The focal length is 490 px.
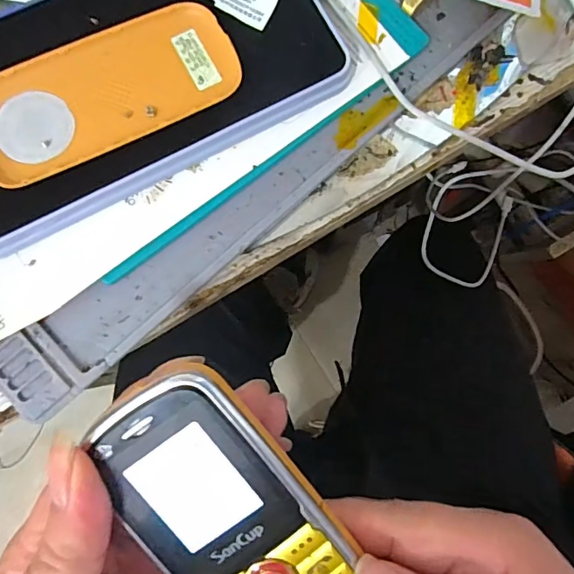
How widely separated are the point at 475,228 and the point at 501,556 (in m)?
0.457

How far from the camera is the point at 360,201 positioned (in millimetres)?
241

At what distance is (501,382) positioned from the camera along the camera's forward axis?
50.0 centimetres

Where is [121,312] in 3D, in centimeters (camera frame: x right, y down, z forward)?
(-7.5, 1.1, 22.7)

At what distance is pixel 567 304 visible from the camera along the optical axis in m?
0.842

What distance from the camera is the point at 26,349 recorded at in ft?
0.731

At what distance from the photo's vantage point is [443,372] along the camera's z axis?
524 millimetres

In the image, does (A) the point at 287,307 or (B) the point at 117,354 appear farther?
(A) the point at 287,307

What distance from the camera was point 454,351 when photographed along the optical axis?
52.2cm

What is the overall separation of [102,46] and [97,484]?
0.599ft

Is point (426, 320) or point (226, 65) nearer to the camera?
point (226, 65)

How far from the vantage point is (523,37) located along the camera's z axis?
249mm

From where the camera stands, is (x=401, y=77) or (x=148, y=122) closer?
(x=148, y=122)

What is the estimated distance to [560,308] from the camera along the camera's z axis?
856 mm

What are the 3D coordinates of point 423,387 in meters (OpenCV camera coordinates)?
(0.146, 0.105, 0.530)

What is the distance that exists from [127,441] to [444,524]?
11.1 cm

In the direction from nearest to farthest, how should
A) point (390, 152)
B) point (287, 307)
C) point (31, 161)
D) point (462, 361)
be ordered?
point (31, 161), point (390, 152), point (462, 361), point (287, 307)

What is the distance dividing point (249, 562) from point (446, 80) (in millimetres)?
230

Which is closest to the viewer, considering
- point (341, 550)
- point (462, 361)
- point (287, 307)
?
point (341, 550)

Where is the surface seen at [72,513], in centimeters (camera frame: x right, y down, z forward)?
(-6.2, 6.4, 15.0)

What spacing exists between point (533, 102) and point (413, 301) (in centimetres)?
32.8

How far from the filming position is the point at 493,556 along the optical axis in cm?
16.9

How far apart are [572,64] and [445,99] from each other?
76mm
